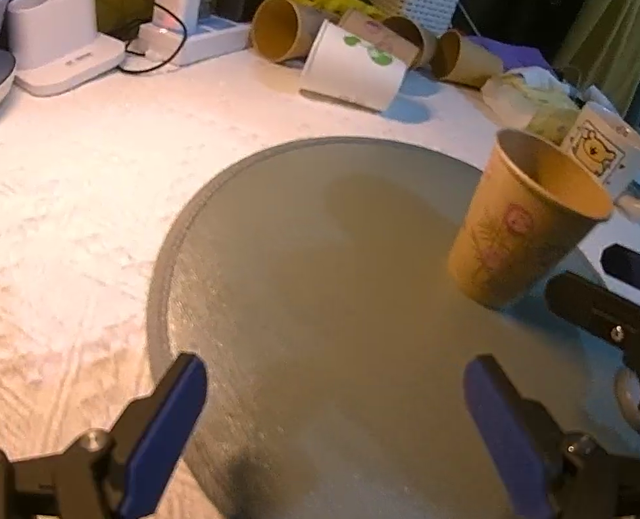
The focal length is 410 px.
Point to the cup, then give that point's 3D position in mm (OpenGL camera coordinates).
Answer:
(523,226), at (94, 15, -169)

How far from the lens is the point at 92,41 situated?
29.8 centimetres

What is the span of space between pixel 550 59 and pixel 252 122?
3.490 feet

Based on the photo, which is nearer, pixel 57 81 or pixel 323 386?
pixel 323 386

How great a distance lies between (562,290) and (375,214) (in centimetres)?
12.7

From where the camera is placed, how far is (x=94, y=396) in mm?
130

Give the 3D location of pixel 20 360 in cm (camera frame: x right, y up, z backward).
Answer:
(-12.2, -4.1, -12.7)

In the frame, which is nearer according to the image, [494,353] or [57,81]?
[494,353]

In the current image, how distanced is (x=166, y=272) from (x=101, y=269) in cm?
3.2

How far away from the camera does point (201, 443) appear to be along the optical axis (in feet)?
0.428

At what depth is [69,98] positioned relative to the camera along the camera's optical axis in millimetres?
258

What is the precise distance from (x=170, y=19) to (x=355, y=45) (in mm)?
182

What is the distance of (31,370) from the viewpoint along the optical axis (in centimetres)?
12.7

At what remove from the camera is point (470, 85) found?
466 mm

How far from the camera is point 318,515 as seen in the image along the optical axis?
122 mm

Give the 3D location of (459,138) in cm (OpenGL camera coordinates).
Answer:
(13.4, 11.7, -36.1)

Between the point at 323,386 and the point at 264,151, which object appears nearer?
the point at 323,386

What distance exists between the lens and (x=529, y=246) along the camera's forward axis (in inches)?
6.86
